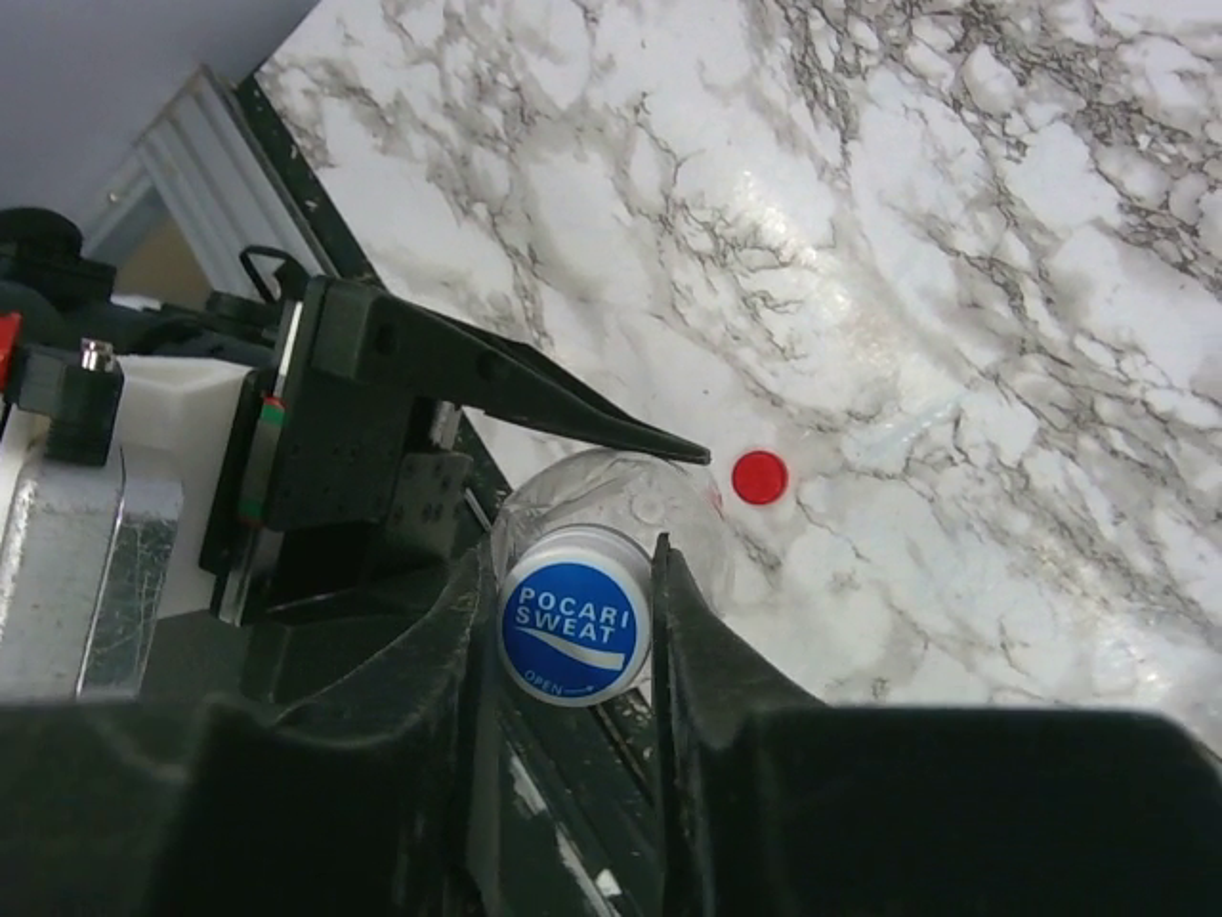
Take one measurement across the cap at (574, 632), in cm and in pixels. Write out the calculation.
Real size: about 3.2 cm
Endpoints: (574, 526), (574, 705)
Size in pixels = 705 - 526 = 179 px
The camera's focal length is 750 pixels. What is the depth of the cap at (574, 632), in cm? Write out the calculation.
Distance from the camera = focal length * real size / size in pixels = 750 * 3.2 / 179 = 13.4 cm
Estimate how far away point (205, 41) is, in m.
0.584
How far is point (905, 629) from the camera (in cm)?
41.5
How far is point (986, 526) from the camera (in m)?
0.402
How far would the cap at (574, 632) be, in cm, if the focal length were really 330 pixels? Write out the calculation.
Distance from the camera = focal length * real size / size in pixels = 330 * 3.2 / 179 = 5.9 cm
